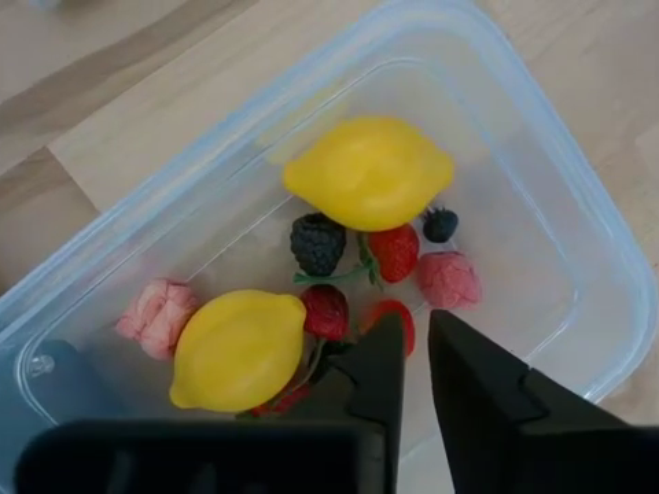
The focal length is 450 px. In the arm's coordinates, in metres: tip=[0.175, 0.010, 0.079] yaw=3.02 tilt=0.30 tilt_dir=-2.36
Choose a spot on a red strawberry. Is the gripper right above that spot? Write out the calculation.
Red strawberry: pixel (326, 324)
Spot straight below the gripper: (349, 274)
Gap right in the picture ≈ -0.011 m
Gap up in the picture ≈ -0.017 m
Picture right, in the arm's axes = (cos(yaw), sin(yaw)) = (cos(3.02), sin(3.02)) = (-0.993, 0.121)
Picture up, in the arm's axes = (-sin(yaw), cos(yaw)) = (-0.121, -0.993)
Move = gap right · picture right + gap up · picture up = -0.011 · (-0.993, 0.121) + (-0.017) · (-0.121, -0.993) = (0.013, 0.016) m
New position = tip + move = (0.175, 0.010) + (0.013, 0.016) = (0.188, 0.026) m
Length of the move = √(0.013² + 0.016²) = 0.021 m
Lined up (within 0.02 m)? 0.021 ≥ 0.02, so no
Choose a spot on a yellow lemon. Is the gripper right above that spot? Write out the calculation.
Yellow lemon: pixel (240, 342)
Spot straight below the gripper: (349, 274)
Gap right in the picture ≈ -0.043 m
Gap up in the picture ≈ -0.018 m
Picture right, in the arm's axes = (cos(yaw), sin(yaw)) = (cos(3.02), sin(3.02)) = (-0.993, 0.121)
Picture up, in the arm's axes = (-sin(yaw), cos(yaw)) = (-0.121, -0.993)
Move = gap right · picture right + gap up · picture up = -0.043 · (-0.993, 0.121) + (-0.018) · (-0.121, -0.993) = (0.045, 0.013) m
New position = tip + move = (0.175, 0.010) + (0.045, 0.013) = (0.220, 0.023) m
Length of the move = √(0.045² + 0.013²) = 0.047 m
Lined up (within 0.02 m)? 0.047 ≥ 0.02, so no
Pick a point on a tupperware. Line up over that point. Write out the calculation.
Tupperware: pixel (372, 74)
Spot straight below the gripper: (349, 274)
Gap right in the picture ≈ 0.012 m
Gap up in the picture ≈ 0.086 m
Picture right, in the arm's axes = (cos(yaw), sin(yaw)) = (cos(3.02), sin(3.02)) = (-0.993, 0.121)
Picture up, in the arm's axes = (-sin(yaw), cos(yaw)) = (-0.121, -0.993)
Move = gap right · picture right + gap up · picture up = 0.012 · (-0.993, 0.121) + 0.086 · (-0.121, -0.993) = (-0.022, -0.084) m
New position = tip + move = (0.175, 0.010) + (-0.022, -0.084) = (0.153, -0.074) m
Length of the move = √((-0.022)² + (-0.084)²) = 0.087 m
Lined up before the move (within 0.02 m)? 0.087 ≥ 0.02, so no
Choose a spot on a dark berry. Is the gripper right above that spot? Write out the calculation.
Dark berry: pixel (317, 233)
Spot straight below the gripper: (349, 274)
Gap right in the picture ≈ -0.014 m
Gap up in the picture ≈ 0.018 m
Picture right, in the arm's axes = (cos(yaw), sin(yaw)) = (cos(3.02), sin(3.02)) = (-0.993, 0.121)
Picture up, in the arm's axes = (-sin(yaw), cos(yaw)) = (-0.121, -0.993)
Move = gap right · picture right + gap up · picture up = -0.014 · (-0.993, 0.121) + 0.018 · (-0.121, -0.993) = (0.012, -0.020) m
New position = tip + move = (0.175, 0.010) + (0.012, -0.020) = (0.187, -0.010) m
Length of the move = √(0.012² + (-0.020)²) = 0.023 m
Lined up (within 0.02 m)? 0.023 ≥ 0.02, so no
